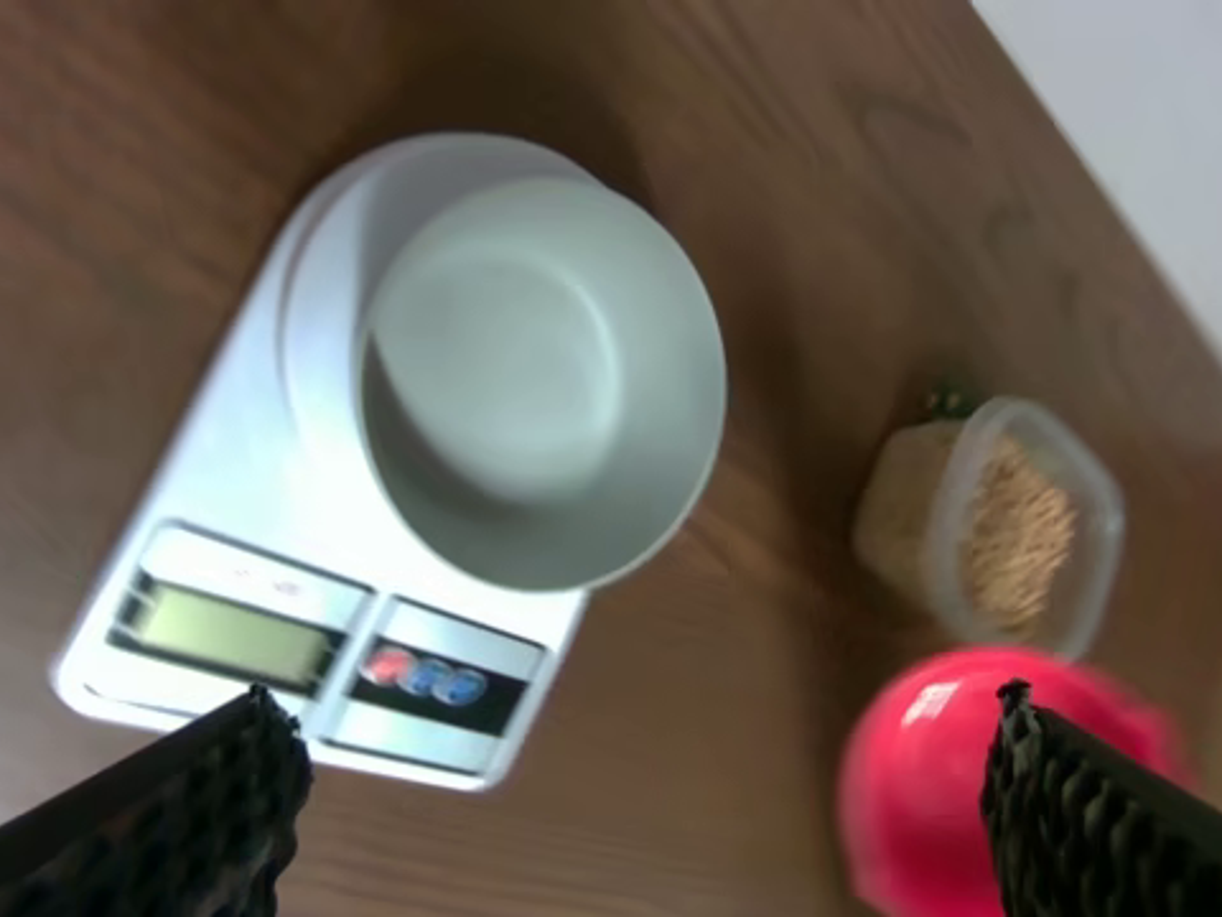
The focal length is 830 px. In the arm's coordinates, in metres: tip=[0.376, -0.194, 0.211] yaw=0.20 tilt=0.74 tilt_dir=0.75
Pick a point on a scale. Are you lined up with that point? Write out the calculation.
Scale: pixel (276, 587)
Where the gripper would land, going straight down: (250, 521)
Offset right in the picture ≈ 0.007 m
Offset up in the picture ≈ -0.022 m
Picture right, in the arm's axes = (cos(yaw), sin(yaw)) = (cos(0.20), sin(0.20)) = (0.980, 0.199)
Picture up, in the arm's axes = (-sin(yaw), cos(yaw)) = (-0.199, 0.980)
Move = offset right × picture right + offset up × picture up = 0.007 × (0.980, 0.199) + (-0.022) × (-0.199, 0.980) = (0.011, -0.020) m
Target = tip + move = (0.376, -0.194) + (0.011, -0.020) = (0.387, -0.214) m
Length of the move = √(0.011² + (-0.020)²) = 0.023 m
Lined up (within 0.02 m)? 0.023 ≥ 0.02, so no
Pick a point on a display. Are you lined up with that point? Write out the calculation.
Display: pixel (202, 627)
Where the gripper would land, going straight down: (250, 521)
Offset right in the picture ≈ -0.014 m
Offset up in the picture ≈ -0.032 m
Picture right, in the arm's axes = (cos(yaw), sin(yaw)) = (cos(0.20), sin(0.20)) = (0.980, 0.199)
Picture up, in the arm's axes = (-sin(yaw), cos(yaw)) = (-0.199, 0.980)
Move = offset right × picture right + offset up × picture up = -0.014 × (0.980, 0.199) + (-0.032) × (-0.199, 0.980) = (-0.007, -0.034) m
Target = tip + move = (0.376, -0.194) + (-0.007, -0.034) = (0.369, -0.228) m
Length of the move = √((-0.007)² + (-0.034)²) = 0.035 m
Lined up (within 0.02 m)? 0.035 ≥ 0.02, so no
